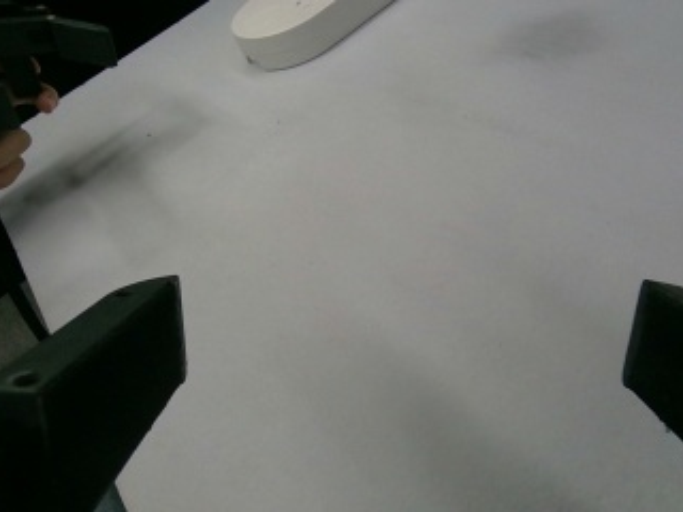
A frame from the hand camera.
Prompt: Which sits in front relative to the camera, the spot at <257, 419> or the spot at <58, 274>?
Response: The spot at <257, 419>.

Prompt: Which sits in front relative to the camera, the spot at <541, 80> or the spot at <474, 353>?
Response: The spot at <474, 353>.

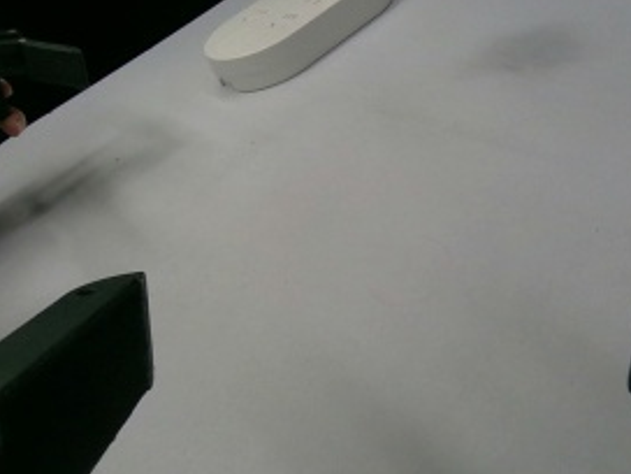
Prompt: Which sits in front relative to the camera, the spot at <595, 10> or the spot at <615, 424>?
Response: The spot at <615, 424>.

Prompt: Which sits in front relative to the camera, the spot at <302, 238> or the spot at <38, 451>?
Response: The spot at <38, 451>.

